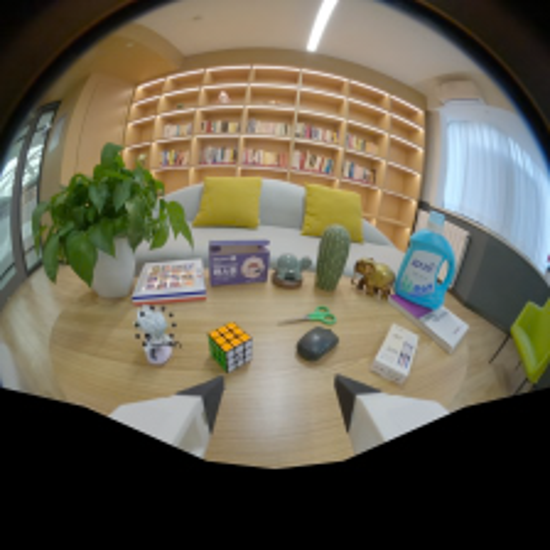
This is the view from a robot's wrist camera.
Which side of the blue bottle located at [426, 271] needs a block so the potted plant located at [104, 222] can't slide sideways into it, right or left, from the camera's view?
left
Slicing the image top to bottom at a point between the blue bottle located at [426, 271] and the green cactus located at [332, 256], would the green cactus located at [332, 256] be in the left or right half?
left
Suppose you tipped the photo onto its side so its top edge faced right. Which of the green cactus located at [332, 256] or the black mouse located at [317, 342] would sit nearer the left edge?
the black mouse
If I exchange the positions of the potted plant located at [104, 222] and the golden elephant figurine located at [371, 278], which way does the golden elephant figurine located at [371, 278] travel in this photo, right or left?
left
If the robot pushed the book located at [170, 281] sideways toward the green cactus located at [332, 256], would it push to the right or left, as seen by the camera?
right
